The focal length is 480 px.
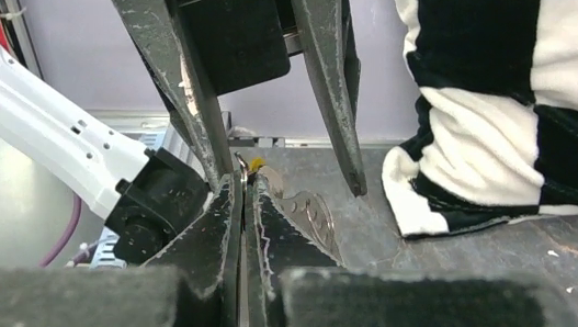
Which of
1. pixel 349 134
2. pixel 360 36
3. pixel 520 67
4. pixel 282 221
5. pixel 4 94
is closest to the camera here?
pixel 282 221

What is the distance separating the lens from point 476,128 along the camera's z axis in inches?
21.17

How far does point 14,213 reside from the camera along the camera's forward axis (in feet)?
1.869

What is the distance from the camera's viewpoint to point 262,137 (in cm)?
74.0

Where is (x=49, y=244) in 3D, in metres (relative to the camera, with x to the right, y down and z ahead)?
(-0.278, 0.094, 0.536)

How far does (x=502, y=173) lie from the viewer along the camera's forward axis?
541 mm

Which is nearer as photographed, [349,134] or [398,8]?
[349,134]

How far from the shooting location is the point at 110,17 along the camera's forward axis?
2.101 feet

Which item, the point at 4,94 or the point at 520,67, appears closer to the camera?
the point at 4,94

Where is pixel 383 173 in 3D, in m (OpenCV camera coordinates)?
(0.120, 0.012, 0.627)

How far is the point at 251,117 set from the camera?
0.752 m

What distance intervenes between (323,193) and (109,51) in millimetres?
376

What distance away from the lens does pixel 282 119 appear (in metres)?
0.748

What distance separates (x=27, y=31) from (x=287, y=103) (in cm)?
40.2

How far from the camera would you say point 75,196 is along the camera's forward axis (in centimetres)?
59.0

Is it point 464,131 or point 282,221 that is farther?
point 464,131

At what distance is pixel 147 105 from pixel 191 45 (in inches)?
23.18

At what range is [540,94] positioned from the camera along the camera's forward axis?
498 mm

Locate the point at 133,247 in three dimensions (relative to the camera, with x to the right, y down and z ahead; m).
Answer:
(-0.138, 0.074, 0.413)

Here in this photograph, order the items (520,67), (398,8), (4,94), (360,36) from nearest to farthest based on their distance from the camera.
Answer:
(4,94) → (520,67) → (398,8) → (360,36)

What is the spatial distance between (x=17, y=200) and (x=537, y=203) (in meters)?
0.629

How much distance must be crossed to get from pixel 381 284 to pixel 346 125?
0.424 ft

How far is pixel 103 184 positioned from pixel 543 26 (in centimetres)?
42.2
